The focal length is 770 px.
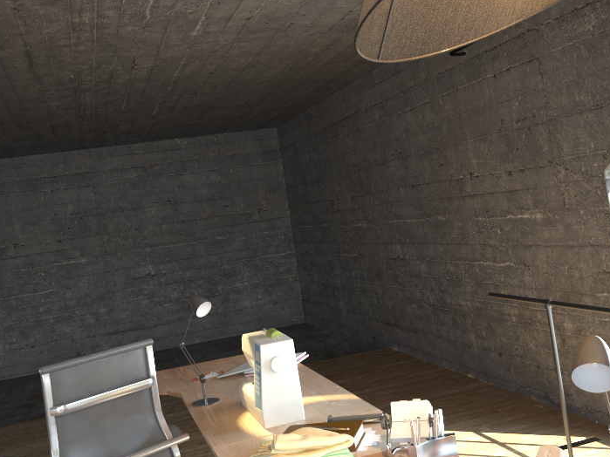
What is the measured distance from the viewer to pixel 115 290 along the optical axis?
9.54 meters

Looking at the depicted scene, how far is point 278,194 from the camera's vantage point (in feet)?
33.2

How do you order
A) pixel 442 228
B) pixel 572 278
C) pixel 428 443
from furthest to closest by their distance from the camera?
1. pixel 442 228
2. pixel 572 278
3. pixel 428 443

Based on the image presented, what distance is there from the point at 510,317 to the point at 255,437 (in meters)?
3.04

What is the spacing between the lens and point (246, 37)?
4.76m

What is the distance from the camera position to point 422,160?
595 cm

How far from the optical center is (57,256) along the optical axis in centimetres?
936

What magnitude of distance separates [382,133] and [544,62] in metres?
2.51

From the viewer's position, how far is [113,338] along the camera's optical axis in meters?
9.53

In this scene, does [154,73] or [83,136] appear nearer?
[154,73]

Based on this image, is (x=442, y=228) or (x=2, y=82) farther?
(x=442, y=228)

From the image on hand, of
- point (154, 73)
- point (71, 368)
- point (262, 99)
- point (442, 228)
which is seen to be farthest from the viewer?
point (262, 99)

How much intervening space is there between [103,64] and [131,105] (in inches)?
68.2

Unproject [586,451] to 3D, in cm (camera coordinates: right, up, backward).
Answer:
(141, -112, -391)

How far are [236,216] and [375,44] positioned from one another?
8.94m

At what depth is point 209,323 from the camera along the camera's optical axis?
9.85 meters

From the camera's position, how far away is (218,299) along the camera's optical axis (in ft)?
32.4

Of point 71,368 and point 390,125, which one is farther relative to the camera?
point 390,125

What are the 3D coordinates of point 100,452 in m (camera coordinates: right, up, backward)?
(-0.71, -0.78, -2.72)

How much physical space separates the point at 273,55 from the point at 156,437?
324 cm

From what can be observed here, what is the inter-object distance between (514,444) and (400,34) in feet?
11.5

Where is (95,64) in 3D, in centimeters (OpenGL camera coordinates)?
(-135, 105, -492)

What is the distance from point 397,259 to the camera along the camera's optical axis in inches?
266
